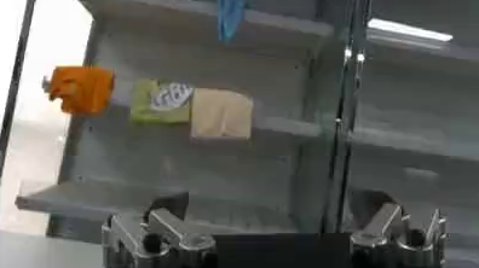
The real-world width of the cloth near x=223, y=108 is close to nineteen centimetres.
